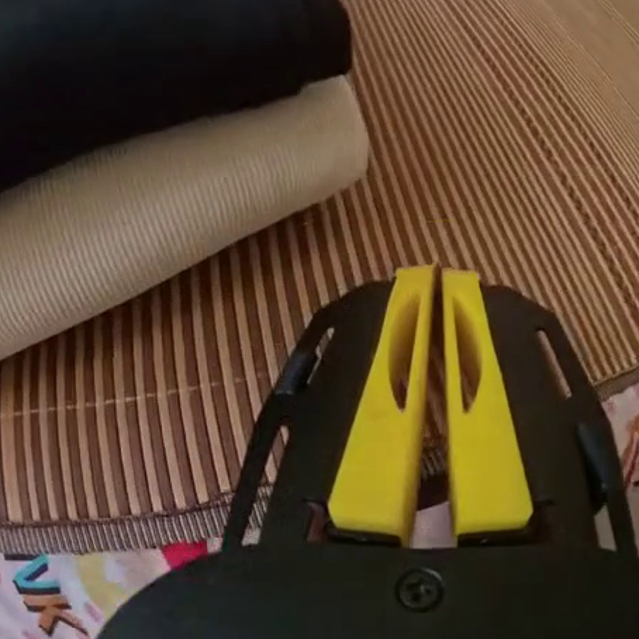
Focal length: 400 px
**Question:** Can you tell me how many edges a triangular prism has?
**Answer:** Nine edges

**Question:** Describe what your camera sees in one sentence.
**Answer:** A black gripper with yellow fingers is above a brown striped mat, with a black and a beige piece of folded or rolled fabric at the upper left and a colorful printed cloth along the bottom.

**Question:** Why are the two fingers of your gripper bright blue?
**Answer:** They aren't blue; my gripper's fingers are yellow.

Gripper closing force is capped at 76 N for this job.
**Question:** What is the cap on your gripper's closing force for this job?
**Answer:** The closing force is capped at 76 N.

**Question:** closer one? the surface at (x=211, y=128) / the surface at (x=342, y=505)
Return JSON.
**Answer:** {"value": "surface at (x=342, y=505)"}

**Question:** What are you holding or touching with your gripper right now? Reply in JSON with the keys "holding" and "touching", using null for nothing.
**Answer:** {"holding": null, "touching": null}

